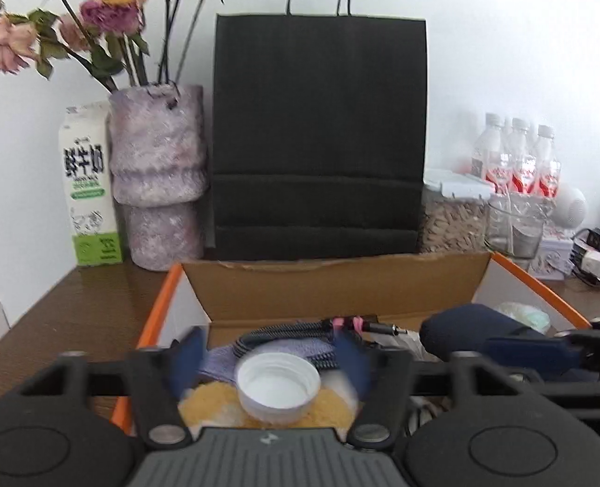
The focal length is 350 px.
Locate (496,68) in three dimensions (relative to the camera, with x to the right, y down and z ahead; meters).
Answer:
(0.329, -0.285, 0.455)

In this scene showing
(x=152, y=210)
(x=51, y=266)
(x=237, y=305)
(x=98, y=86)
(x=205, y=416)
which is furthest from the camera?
(x=51, y=266)

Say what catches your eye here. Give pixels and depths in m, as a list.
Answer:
- cardboard box (334,289): 0.326 m
- brown wooden table (64,317): 0.317 m
- white bottle cap (279,385): 0.155 m
- milk carton (89,187): 0.404 m
- black paper bag (320,135): 0.388 m

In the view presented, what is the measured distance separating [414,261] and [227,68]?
29.2 centimetres

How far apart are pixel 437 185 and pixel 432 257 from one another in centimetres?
11.9

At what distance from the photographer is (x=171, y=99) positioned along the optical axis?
35.4 cm

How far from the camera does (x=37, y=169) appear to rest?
479 mm

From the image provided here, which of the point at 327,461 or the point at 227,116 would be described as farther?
the point at 227,116

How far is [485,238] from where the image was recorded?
1.394ft

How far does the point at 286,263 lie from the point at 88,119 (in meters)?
0.333

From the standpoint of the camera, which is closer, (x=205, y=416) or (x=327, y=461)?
(x=327, y=461)

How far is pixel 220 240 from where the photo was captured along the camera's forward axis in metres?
0.422

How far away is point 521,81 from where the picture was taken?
1.513 ft

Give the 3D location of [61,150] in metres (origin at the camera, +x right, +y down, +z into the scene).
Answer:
(-0.316, -0.127, 0.375)

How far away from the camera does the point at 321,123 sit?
383mm

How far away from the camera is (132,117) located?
1.152 feet

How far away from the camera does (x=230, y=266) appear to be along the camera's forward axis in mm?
304

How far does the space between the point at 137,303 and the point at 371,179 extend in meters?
0.306
